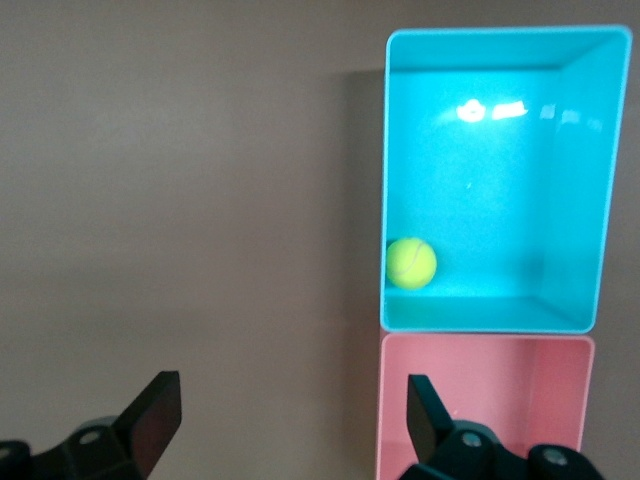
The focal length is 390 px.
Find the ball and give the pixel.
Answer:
[412,262]

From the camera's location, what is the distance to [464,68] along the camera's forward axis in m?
0.475

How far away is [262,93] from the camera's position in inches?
19.45

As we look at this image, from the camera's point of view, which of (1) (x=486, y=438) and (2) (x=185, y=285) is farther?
(2) (x=185, y=285)

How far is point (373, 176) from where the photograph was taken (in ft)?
1.667

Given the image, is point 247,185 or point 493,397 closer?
point 247,185

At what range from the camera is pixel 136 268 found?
543mm

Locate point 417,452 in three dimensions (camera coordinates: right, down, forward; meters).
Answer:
(0.033, 0.072, 0.132)

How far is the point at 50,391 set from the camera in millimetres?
584

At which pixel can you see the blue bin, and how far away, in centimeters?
(499,151), 49.7 centimeters

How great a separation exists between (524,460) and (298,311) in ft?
1.489

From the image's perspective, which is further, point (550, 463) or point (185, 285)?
point (185, 285)

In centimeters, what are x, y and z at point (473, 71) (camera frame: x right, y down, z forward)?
(18.9, -21.3, 48.0)

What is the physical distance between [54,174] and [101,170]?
0.220 ft

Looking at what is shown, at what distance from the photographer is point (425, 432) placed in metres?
0.121

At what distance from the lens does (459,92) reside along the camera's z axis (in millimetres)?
485

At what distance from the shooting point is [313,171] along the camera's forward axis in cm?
51.0

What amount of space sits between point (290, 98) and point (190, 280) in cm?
28.3

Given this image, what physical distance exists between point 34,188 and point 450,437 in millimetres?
616
